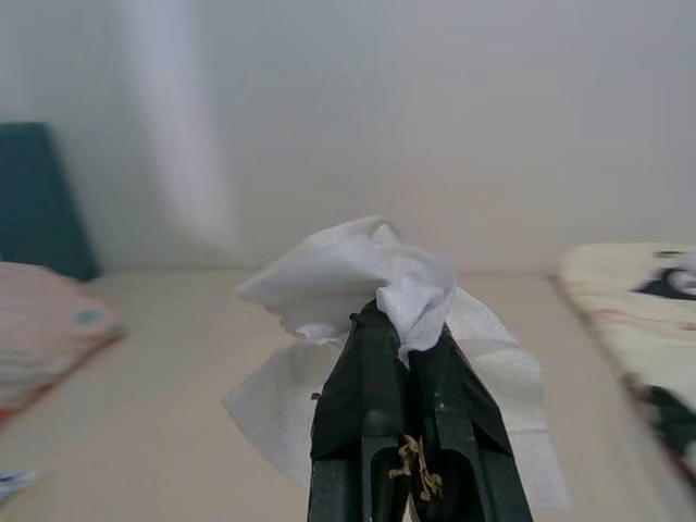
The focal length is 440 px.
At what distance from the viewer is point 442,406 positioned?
0.07 m

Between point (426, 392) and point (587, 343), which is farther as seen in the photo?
point (587, 343)

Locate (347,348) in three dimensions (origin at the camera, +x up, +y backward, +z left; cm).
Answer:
(-1.6, -7.9, 0.0)

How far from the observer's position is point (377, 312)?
0.09 metres

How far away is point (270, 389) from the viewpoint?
0.12 meters

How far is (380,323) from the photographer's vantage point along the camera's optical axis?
8.2cm

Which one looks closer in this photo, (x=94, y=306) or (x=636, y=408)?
(x=636, y=408)

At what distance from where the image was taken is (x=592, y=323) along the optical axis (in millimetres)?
779

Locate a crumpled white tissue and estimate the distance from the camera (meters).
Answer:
(358, 272), 0.101 meters

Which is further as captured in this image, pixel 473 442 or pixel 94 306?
pixel 94 306

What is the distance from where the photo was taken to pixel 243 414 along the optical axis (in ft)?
0.39

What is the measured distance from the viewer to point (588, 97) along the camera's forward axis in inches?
33.60

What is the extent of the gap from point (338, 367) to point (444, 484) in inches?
0.97

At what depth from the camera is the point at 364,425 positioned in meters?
0.07

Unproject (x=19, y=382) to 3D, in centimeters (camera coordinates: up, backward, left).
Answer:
(-21.6, -76.5, 56.3)

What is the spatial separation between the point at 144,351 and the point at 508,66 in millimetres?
906

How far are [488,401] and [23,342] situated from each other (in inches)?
36.99

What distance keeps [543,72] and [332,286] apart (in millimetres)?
921
